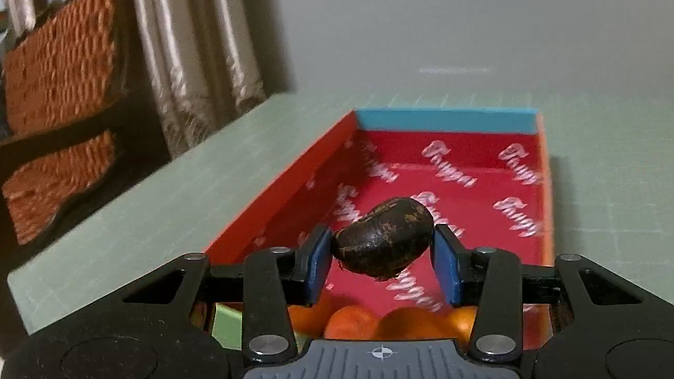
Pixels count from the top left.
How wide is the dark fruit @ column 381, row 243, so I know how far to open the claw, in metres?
Roughly 0.025 m.

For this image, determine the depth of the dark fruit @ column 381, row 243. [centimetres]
Roughly 13.6 cm.

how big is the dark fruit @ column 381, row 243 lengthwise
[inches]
Roughly 1.5 in.

